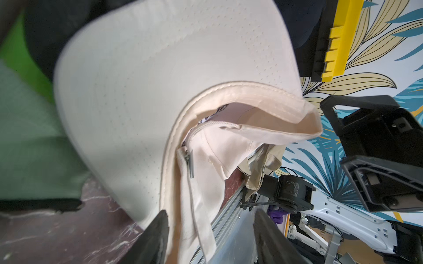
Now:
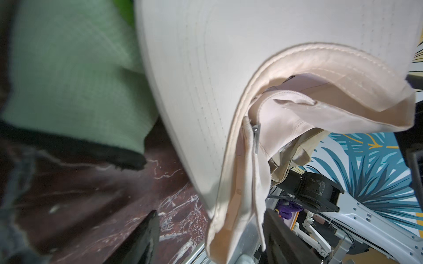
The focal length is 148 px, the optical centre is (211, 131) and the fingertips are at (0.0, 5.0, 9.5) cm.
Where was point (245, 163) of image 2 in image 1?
[180, 188]
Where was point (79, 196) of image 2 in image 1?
[31, 241]
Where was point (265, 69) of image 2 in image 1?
[190, 108]
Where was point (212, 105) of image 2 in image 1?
[140, 146]
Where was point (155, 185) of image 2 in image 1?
[111, 217]
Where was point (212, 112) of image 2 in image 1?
[141, 151]
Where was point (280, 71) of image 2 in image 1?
[204, 106]
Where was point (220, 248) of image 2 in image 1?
out of view
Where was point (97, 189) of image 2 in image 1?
[49, 232]
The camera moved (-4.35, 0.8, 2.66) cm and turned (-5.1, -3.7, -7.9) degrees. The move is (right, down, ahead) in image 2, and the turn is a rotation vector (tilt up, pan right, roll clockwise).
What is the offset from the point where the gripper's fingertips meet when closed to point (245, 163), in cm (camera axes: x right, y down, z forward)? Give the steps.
Match in image 1: (180, 188)
Lens distortion: small
Corrected for the turn = (180, 188) rotated by (5.1, 3.7, 7.9) degrees = (184, 169)
Parallax in x = 184 - 245 = -61 px
Pixels from centre = 184 - 211 = -27 px
Depth = (focal length × move right - pixels from centre × move ahead) / parallax = (148 × (-4.35) - (-27) × 2.66) / (-61) = (-643.8 - (-71.82)) / (-61) = -571.98 / (-61) = 9.4 cm
Right of the camera = (x - centre x) × depth / focal length = (245 - 211) × 9.4 / 148 = 2.2 cm
Down from the camera = (y - centre y) × depth / focal length = (163 - 131) × 9.4 / 148 = 2.0 cm
Offset = (right, down, depth) - fingertips = (2.2, 2.0, 9.4) - (0.0, 5.0, 9.5) = (2.2, -3.0, -0.1) cm
Between the fingers? no
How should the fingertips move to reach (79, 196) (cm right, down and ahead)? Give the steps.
Match in image 1: (31, 241)
Lens distortion: small
Corrected for the turn = (31, 241) rotated by (5.1, 3.7, 7.9) degrees = (50, 194)
Parallax in x = 50 - 79 = -29 px
Pixels from centre = 50 - 211 = -161 px
Depth = (focal length × move right - pixels from centre × move ahead) / parallax = (148 × (-4.35) - (-161) × 2.66) / (-29) = (-643.8 - (-428.26)) / (-29) = -215.54 / (-29) = 7.4 cm
Right of the camera ≈ -6.7 cm
Down from the camera ≈ 3.1 cm
Offset = (right, down, depth) - fingertips = (-6.7, 3.1, 7.4) - (0.0, 5.0, 9.5) = (-6.7, -1.9, -2.1) cm
Between the fingers? no
